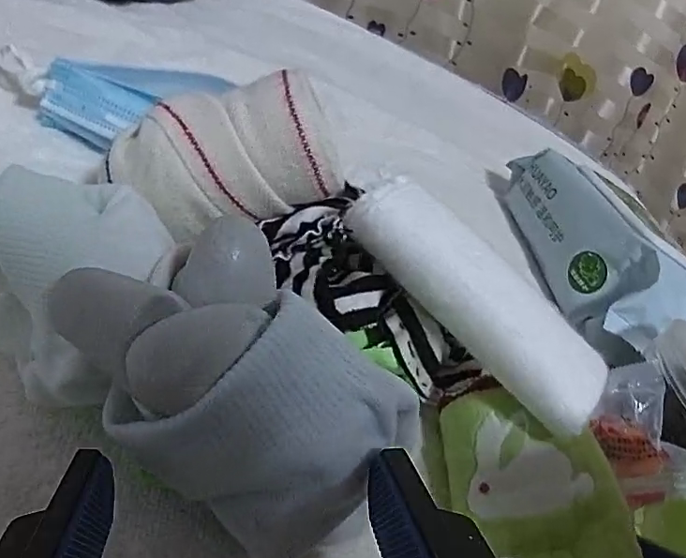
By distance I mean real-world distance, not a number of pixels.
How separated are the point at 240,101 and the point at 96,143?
83 mm

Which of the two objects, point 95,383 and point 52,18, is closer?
point 95,383

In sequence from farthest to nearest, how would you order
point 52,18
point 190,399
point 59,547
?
point 52,18, point 190,399, point 59,547

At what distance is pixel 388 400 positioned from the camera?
0.125m

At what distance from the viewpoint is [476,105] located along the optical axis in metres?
0.545

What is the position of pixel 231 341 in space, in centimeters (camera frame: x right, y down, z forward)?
(-2.1, 1.2, 10.8)

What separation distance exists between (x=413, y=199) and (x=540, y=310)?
54mm

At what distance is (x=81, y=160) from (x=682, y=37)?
37.21 inches

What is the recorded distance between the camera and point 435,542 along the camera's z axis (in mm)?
87

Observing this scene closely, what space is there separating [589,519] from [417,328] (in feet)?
0.272

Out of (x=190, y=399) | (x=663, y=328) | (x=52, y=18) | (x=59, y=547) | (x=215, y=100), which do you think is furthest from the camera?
(x=52, y=18)

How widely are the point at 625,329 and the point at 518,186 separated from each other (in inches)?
5.53

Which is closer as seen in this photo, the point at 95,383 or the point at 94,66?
the point at 95,383

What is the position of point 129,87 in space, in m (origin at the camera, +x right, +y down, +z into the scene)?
(-0.083, -0.079, 0.213)

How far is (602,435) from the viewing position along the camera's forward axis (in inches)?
7.77

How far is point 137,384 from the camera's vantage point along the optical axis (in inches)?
4.00

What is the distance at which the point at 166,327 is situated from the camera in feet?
0.347

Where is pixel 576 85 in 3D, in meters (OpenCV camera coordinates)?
(0.371, -0.297, 0.812)

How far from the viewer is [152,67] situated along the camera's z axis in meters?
0.297

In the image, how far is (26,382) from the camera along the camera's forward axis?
5.08 inches

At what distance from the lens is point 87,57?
275 millimetres

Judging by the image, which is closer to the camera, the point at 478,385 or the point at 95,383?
the point at 95,383

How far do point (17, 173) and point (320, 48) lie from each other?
0.364 m
